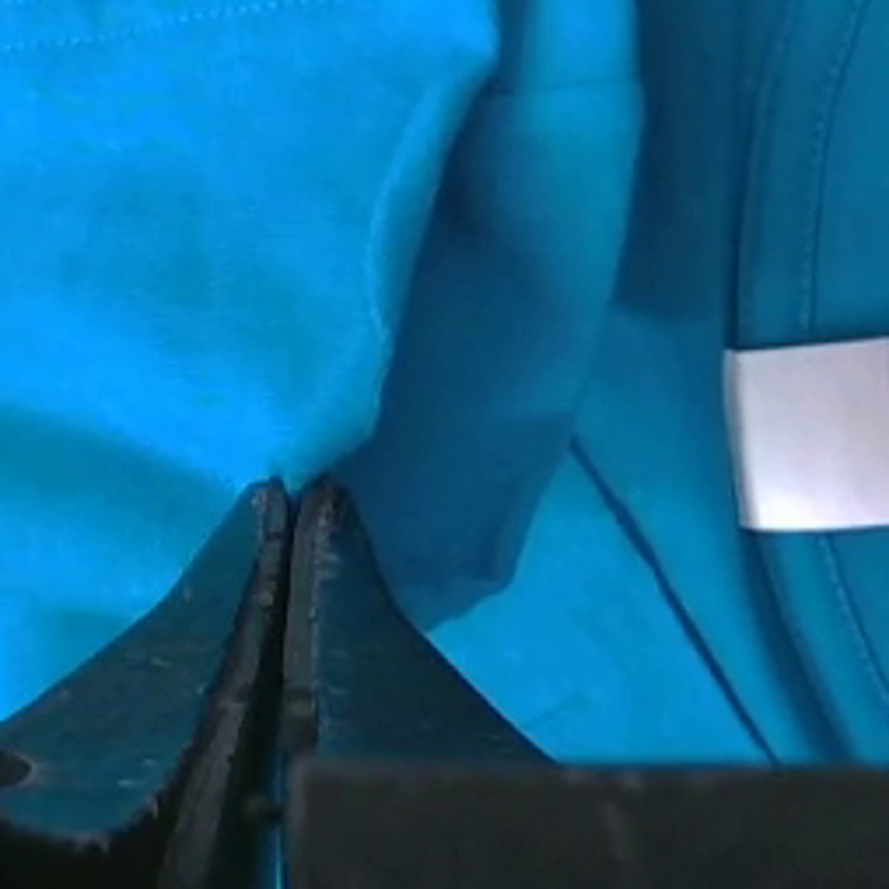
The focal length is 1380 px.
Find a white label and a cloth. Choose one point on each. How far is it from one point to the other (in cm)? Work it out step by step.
White label: pixel (820, 425), depth ≈ 18.9 cm
Cloth: pixel (463, 68), depth ≈ 18.3 cm
Offset in the image plane ≈ 6.9 cm
Depth offset = 18.9 - 18.3 = 0.6 cm
Distance = √(offset in the image plane² + depth offset²) = √(6.9² + 0.6²) = 6.9 cm
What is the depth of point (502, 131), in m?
0.187
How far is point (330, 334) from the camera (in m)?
0.192
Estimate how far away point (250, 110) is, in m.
0.198
